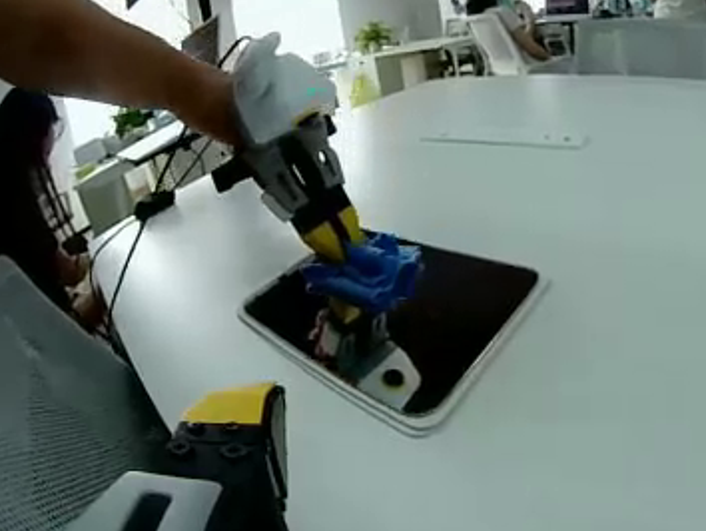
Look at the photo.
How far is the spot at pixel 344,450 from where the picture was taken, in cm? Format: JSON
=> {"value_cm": 22.1}
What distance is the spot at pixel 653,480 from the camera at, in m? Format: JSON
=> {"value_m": 0.142}
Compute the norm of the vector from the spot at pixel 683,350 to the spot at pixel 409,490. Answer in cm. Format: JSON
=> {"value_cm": 17.9}
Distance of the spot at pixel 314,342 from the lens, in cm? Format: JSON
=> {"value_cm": 31.1}
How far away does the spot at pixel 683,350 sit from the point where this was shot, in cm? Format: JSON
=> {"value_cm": 19.3}
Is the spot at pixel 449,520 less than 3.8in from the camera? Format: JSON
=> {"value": false}
